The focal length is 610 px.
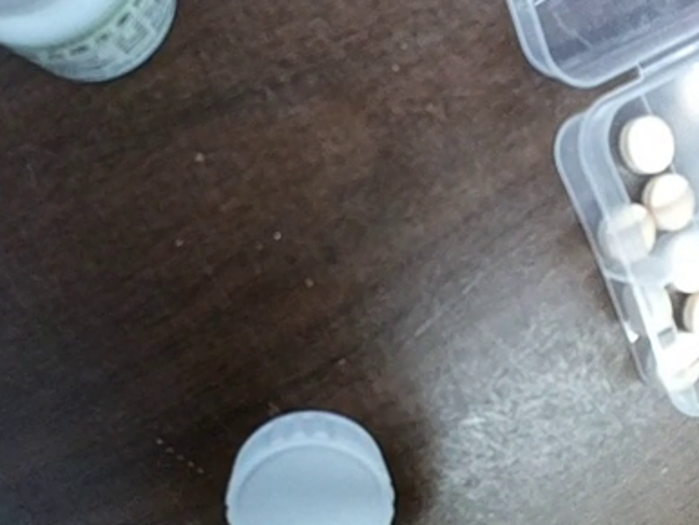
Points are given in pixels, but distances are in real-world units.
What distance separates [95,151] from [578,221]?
9.2cm

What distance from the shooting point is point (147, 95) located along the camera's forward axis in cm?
10.3

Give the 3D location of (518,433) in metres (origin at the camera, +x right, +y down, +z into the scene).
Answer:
(0.034, 0.034, 0.116)

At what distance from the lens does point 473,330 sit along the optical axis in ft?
0.370

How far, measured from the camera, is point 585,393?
117mm

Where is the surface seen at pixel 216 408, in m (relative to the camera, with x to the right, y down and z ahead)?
(-0.024, 0.027, 0.109)

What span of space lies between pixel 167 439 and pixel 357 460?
1.44 inches

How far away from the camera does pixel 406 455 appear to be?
4.47 inches

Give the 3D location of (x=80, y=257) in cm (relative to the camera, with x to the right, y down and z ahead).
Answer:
(-4.9, -0.1, 10.4)

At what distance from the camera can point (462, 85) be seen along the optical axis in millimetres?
108

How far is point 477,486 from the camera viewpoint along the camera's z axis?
0.116 meters

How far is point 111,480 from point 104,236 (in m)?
0.048

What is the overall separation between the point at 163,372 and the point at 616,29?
0.362 feet

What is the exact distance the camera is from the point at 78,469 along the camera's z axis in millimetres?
107

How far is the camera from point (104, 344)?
0.106 metres

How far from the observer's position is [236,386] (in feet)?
0.357

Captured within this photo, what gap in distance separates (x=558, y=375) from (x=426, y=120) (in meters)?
0.056

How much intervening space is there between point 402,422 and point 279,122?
0.060 m
